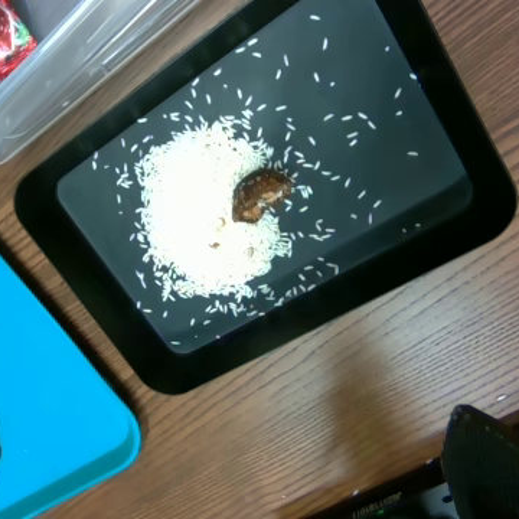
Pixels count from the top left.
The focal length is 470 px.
fingertips—the black tray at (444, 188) distance? 26.5 cm
